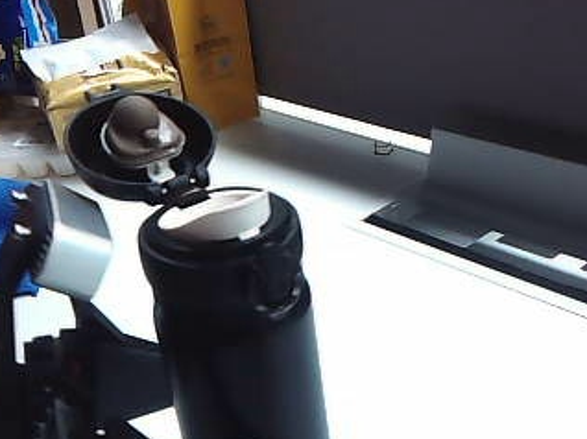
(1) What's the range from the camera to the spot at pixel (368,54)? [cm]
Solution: Roughly 83.9 cm
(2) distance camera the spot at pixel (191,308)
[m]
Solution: Roughly 0.302 m
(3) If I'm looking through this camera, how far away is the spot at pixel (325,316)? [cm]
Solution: Roughly 60.9 cm
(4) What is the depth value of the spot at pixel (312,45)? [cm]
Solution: Roughly 89.4 cm
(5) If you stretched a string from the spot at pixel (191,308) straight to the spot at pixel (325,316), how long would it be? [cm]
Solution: Roughly 31.5 cm
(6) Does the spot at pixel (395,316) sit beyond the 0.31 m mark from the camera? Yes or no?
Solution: Yes
